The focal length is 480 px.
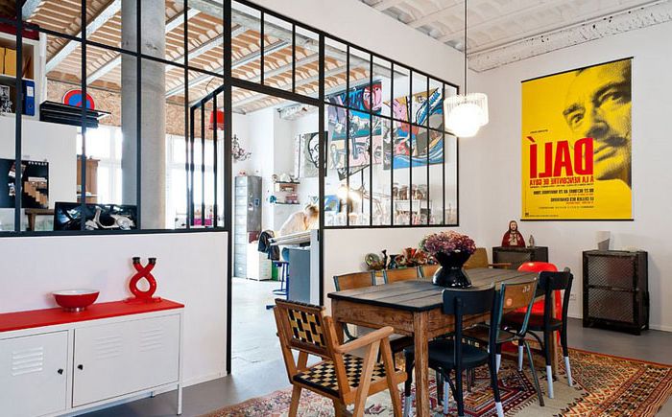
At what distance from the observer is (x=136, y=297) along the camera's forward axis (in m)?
3.37

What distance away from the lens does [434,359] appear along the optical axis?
2939 mm

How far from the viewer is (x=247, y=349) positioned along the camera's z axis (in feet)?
15.9

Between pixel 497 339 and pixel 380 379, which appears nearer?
pixel 380 379

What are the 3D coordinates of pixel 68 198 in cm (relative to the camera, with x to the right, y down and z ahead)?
(-203, -7, 361)

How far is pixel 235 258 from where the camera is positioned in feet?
35.8

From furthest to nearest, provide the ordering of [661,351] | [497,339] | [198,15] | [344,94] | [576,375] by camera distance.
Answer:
1. [344,94]
2. [198,15]
3. [661,351]
4. [576,375]
5. [497,339]

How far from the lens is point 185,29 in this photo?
153 inches

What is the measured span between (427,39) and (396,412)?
518 centimetres

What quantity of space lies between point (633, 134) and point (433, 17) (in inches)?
113

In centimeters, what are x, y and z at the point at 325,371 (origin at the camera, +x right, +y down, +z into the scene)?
(-6, 95, 277)

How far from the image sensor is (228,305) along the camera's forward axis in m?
4.13

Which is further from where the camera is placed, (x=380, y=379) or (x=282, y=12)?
(x=282, y=12)

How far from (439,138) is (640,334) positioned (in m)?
3.46

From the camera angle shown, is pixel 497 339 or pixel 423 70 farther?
pixel 423 70

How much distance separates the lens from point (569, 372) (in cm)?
374

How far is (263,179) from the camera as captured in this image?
10.9 meters

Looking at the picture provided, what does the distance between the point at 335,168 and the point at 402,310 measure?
6083mm

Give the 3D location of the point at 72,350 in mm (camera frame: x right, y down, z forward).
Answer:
(-1526, 823, 2752)

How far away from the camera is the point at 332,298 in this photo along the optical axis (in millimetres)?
3291

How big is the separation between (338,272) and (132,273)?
2.25 meters

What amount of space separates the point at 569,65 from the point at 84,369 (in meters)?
6.57

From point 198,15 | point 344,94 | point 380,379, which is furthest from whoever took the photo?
point 344,94
